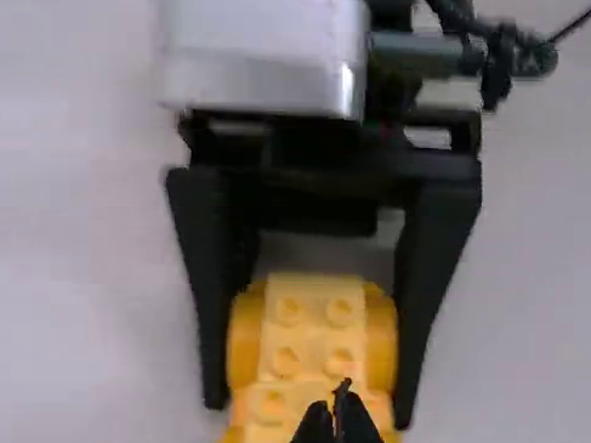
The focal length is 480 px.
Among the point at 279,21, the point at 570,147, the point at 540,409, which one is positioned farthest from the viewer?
the point at 570,147

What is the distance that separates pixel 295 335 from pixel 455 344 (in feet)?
0.25

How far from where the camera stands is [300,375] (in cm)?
13.5

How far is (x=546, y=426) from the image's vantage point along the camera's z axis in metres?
0.16

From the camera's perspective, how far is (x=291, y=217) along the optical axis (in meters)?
0.20

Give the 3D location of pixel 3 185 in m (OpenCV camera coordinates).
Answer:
(-0.134, -0.016, 0.228)

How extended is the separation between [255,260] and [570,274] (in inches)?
5.49

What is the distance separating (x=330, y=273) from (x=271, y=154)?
0.236 ft

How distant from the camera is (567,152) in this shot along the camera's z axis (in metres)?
0.25

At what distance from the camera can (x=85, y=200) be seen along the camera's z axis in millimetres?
223

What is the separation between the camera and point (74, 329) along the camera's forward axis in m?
0.18

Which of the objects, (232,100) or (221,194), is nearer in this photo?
(232,100)

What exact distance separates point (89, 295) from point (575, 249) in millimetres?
213

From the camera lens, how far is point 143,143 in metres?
0.25

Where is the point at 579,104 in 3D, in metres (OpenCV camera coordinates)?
(0.168, -0.069, 0.271)

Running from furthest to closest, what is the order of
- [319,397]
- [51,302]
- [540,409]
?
1. [51,302]
2. [540,409]
3. [319,397]

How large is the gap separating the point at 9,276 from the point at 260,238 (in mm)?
102

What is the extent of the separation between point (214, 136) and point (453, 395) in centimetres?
12.7

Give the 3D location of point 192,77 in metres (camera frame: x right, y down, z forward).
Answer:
(-0.021, -0.029, 0.100)

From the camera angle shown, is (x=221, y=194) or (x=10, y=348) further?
(x=10, y=348)

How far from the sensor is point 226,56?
0.09m

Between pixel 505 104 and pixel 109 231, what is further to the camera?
pixel 505 104

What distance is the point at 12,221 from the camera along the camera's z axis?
0.22 metres
